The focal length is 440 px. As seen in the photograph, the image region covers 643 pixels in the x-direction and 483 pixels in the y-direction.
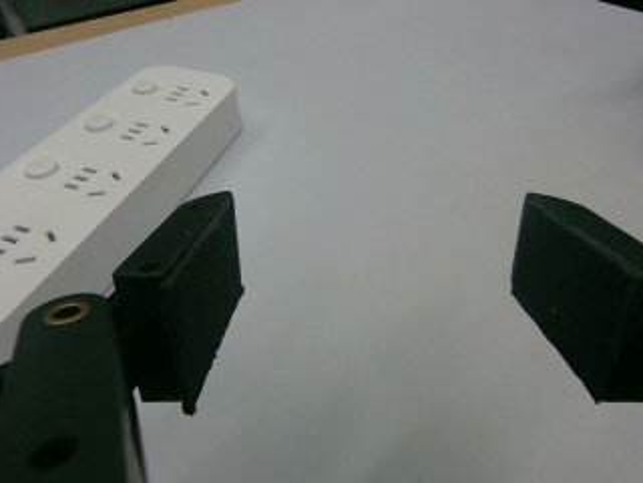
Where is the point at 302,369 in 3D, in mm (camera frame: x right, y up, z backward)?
(-7, -51, -176)

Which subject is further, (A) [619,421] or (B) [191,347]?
(A) [619,421]

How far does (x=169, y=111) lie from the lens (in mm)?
251

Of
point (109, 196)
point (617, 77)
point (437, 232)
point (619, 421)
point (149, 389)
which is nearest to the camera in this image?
point (149, 389)

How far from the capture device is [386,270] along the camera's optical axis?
0.694ft

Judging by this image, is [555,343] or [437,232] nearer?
[555,343]

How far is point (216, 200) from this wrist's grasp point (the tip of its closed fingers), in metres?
0.043

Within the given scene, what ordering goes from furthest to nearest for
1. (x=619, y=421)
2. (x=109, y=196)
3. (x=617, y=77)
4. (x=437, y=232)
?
(x=617, y=77) → (x=437, y=232) → (x=109, y=196) → (x=619, y=421)

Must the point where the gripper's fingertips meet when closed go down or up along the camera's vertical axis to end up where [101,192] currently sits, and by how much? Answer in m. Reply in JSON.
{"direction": "up", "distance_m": 0.025}

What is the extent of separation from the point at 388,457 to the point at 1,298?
151 millimetres

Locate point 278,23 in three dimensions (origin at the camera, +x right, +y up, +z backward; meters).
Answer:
(-0.042, 0.214, -0.429)

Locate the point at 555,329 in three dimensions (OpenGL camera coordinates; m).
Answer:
(0.051, -0.019, -0.092)

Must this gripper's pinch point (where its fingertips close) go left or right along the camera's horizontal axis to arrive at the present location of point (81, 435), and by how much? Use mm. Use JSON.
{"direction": "left", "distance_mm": 44}

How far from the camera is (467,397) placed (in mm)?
166

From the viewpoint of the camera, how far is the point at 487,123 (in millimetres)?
304

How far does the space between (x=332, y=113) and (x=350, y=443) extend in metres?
0.228

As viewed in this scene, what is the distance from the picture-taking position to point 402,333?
18.7 cm

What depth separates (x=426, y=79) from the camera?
1.149 ft

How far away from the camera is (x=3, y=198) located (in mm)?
201

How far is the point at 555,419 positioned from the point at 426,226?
110 mm

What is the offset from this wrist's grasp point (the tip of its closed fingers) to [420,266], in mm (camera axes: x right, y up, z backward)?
(33, -10, -102)

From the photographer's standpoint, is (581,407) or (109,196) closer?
(581,407)

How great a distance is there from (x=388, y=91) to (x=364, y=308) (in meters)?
0.205

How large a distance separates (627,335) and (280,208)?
0.625 ft

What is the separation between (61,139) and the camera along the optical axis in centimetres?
23.3

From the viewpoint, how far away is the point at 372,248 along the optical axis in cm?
22.2

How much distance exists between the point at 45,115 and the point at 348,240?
0.240 metres
